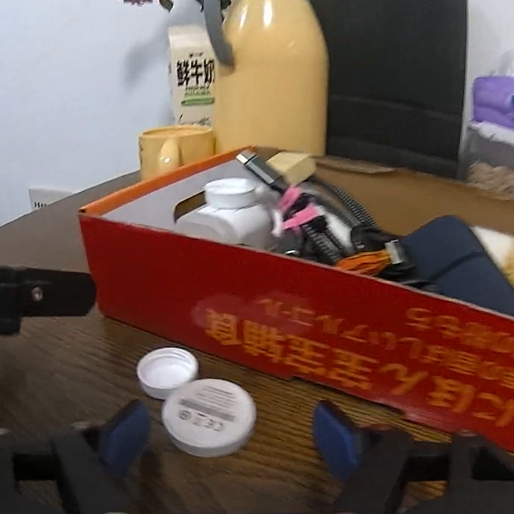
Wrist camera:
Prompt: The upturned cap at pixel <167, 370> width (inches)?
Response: I'd estimate 1.2 inches.

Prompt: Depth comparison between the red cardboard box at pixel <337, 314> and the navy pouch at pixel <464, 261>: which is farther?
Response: The navy pouch is deeper.

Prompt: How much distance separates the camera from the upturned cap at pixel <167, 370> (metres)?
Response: The upturned cap at pixel <167, 370> sits about 0.192 metres away.

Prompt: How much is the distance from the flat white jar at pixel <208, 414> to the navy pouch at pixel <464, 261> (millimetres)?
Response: roughly 156 millimetres

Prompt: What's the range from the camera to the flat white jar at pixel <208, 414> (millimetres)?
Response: Somewhere near 166 millimetres.

